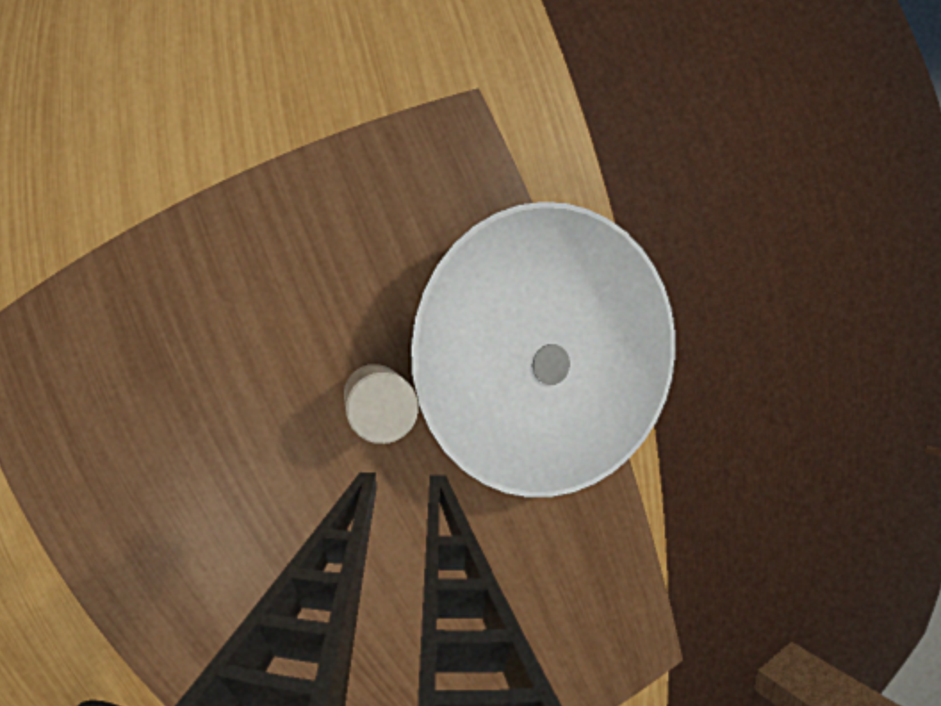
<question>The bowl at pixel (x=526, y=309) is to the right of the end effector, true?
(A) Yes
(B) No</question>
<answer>A</answer>
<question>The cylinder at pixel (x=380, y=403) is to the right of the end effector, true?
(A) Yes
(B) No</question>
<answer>B</answer>
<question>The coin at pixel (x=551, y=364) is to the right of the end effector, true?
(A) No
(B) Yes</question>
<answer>B</answer>
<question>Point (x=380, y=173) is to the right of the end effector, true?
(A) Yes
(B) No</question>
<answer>B</answer>
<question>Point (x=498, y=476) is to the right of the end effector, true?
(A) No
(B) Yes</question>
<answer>B</answer>
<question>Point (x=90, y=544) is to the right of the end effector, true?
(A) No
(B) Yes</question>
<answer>A</answer>
